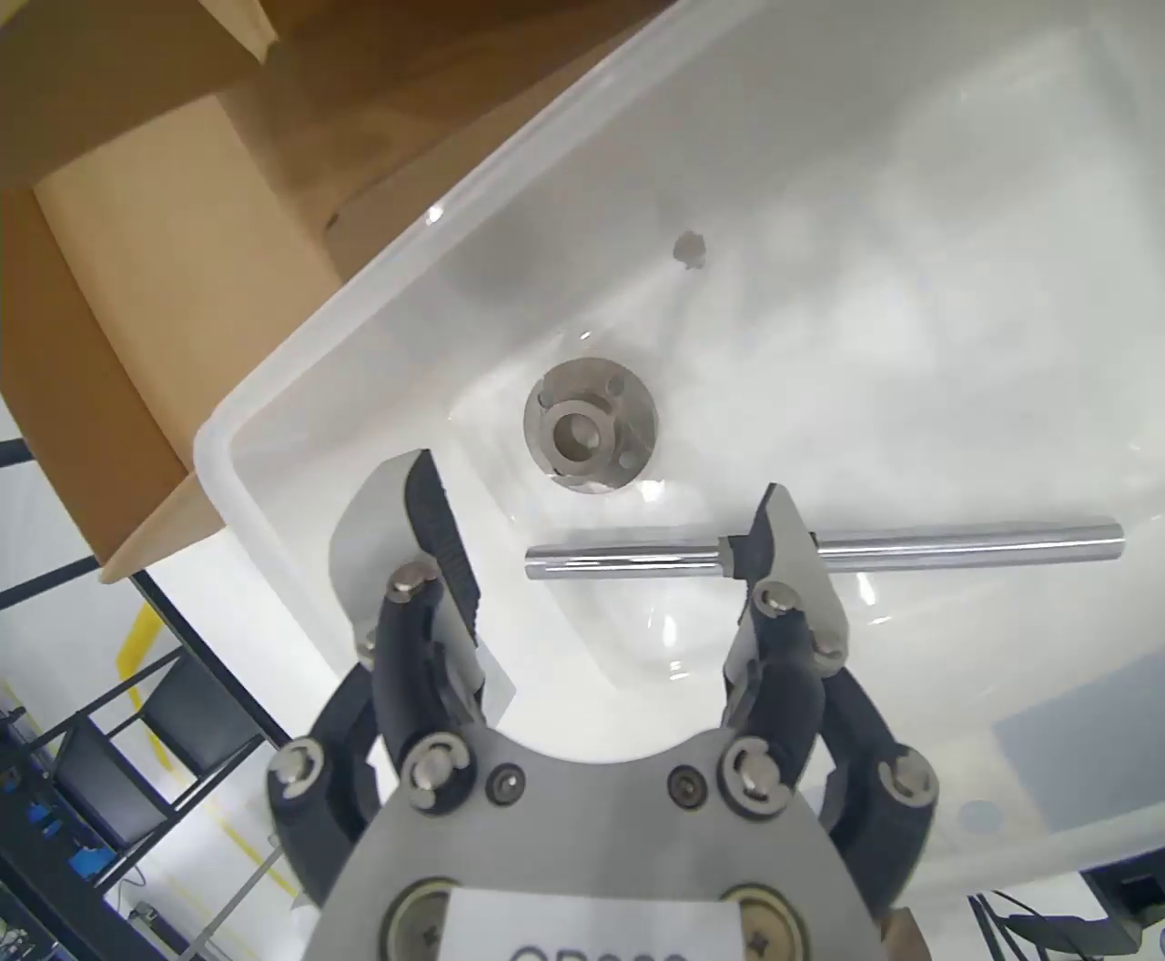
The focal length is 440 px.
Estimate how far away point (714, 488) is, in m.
0.178
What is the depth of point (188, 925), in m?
2.299
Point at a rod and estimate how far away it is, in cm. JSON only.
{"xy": [988, 545], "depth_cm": 15.2}
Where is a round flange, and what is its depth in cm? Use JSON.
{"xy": [588, 421], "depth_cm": 16.4}
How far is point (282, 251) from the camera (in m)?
0.195
